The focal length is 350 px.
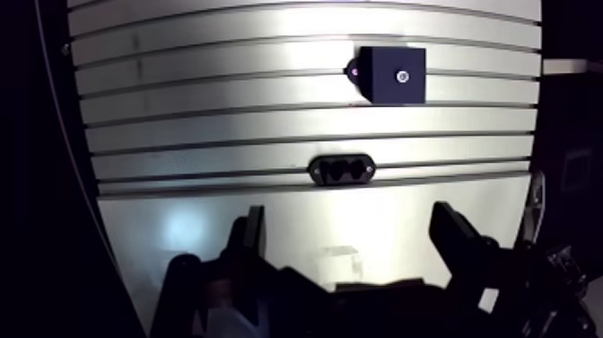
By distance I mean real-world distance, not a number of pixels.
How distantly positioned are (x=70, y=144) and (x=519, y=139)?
0.792 meters

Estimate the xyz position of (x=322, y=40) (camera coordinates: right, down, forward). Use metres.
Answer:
(0.048, -0.187, 0.463)

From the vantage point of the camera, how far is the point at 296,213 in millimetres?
551

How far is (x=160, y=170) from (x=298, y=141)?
22.7 centimetres

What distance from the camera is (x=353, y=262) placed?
0.585 m

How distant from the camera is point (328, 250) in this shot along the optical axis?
0.580 metres

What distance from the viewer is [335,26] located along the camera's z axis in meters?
0.454

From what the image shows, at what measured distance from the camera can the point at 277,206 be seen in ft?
1.789

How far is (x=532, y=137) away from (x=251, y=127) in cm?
50.4

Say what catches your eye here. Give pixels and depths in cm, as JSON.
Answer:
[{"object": "smooth plate", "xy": [359, 216], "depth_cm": 55.6}, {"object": "small nub", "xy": [353, 66], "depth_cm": 46.9}]

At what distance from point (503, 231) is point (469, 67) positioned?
1.089 ft

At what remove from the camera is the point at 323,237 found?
0.570 meters

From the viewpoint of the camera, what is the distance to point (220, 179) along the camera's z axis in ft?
1.773

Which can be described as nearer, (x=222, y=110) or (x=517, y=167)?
(x=222, y=110)

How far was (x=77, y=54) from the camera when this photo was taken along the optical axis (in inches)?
17.97

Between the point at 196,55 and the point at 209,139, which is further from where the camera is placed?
the point at 209,139

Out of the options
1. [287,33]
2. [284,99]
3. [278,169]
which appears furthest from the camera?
[278,169]

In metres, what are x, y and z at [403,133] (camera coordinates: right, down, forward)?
(0.180, -0.061, 0.519)
